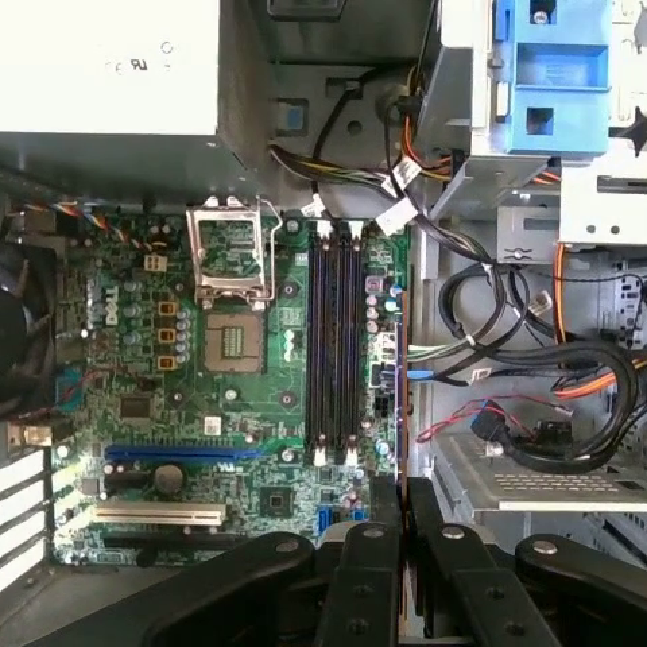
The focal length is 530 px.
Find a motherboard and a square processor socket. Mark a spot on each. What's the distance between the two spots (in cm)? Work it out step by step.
Motherboard: at (224, 425), depth ≈ 36.8 cm
Square processor socket: at (233, 336), depth ≈ 36.4 cm
Difference across the image ≈ 6.2 cm
Depth difference = 36.8 - 36.4 = 0.4 cm
Total distance = √(difference across the image² + depth difference²) = √(6.2² + 0.4²) = 6.2 cm
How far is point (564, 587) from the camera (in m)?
0.097
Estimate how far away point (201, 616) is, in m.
0.085
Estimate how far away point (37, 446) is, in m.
0.356
